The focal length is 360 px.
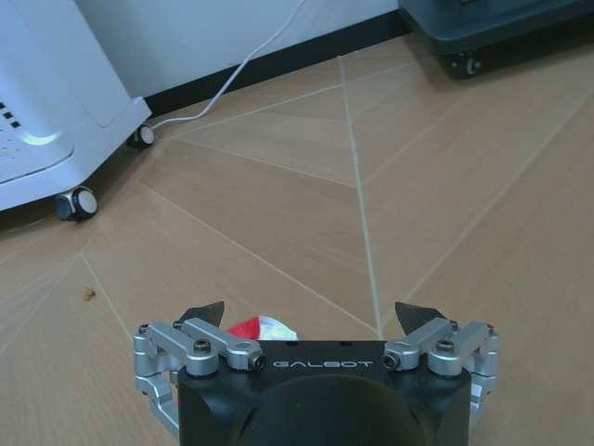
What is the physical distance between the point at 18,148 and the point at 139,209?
7.49 inches

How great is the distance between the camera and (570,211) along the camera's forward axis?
0.292 m

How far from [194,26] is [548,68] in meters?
0.780

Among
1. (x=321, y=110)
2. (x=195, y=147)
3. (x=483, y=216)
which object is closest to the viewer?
(x=483, y=216)

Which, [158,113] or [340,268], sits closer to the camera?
[340,268]

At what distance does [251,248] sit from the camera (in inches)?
15.58

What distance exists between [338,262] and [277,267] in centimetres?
6.2

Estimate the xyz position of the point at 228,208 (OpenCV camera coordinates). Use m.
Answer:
(-0.084, -0.022, 0.483)

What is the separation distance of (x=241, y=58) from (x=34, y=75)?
0.526 m

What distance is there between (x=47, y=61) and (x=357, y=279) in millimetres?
591

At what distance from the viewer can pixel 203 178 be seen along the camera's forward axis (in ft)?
1.923

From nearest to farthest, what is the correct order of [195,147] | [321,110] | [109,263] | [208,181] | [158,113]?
1. [109,263]
2. [208,181]
3. [321,110]
4. [195,147]
5. [158,113]

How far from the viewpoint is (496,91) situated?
0.497m

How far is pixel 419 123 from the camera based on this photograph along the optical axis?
49.7 cm

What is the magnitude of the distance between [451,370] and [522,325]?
0.150 metres

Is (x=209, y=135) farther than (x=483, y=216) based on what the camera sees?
Yes

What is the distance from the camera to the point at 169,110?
1.036 meters

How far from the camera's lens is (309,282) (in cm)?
32.6

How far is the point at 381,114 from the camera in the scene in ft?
1.830

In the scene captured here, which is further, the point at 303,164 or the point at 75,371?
the point at 303,164

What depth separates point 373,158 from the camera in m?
0.463

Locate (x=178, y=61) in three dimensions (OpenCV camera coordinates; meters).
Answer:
(-0.303, -0.435, 0.963)

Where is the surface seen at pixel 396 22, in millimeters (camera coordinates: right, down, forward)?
(249, -482, 859)
